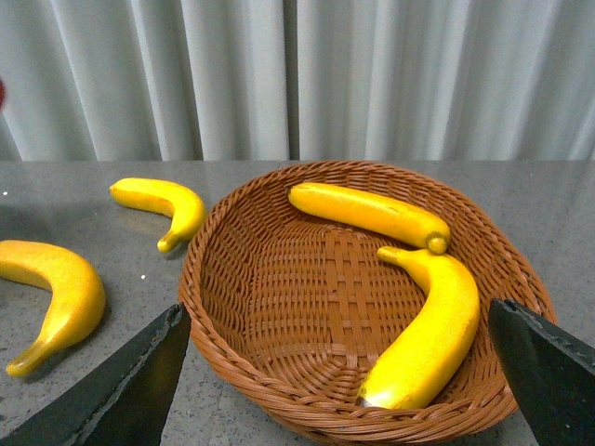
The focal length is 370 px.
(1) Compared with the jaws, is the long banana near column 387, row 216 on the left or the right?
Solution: right
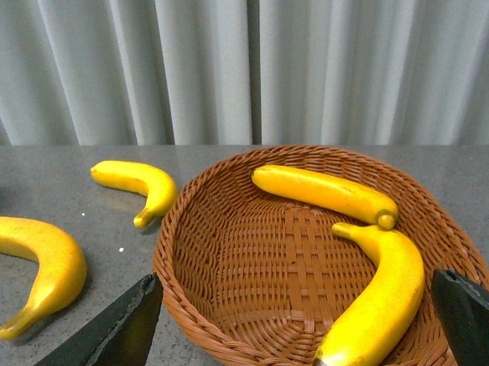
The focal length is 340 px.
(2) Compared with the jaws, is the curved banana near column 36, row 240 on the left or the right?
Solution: left
